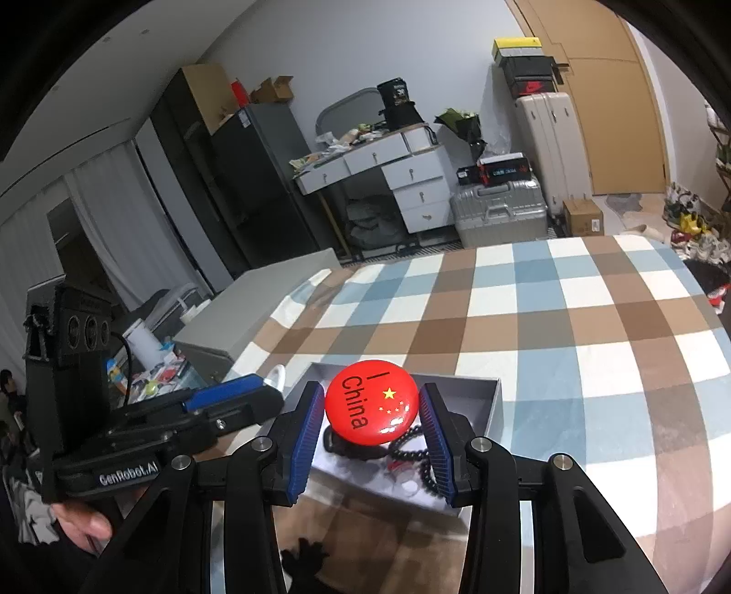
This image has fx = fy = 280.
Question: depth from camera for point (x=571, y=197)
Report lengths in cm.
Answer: 112.0 cm

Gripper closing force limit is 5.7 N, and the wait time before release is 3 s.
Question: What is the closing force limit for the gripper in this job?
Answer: The gripper's closing force limit is 5.7 N.

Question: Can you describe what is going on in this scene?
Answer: A black gripper with blue-edged fingers holds a round badge above an open box on a checked tablecloth. Part of another gripper and a hand can be seen on the left. Behind the table are a white set of drawers, suitcases, dark cabinets and a row of shoes in a cluttered room.

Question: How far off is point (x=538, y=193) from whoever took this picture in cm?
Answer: 104.3 cm

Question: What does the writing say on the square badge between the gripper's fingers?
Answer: The badge is round, not square, and the writing on it includes the word "China".

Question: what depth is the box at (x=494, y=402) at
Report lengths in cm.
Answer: 15.9 cm

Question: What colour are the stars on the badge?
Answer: Yellow

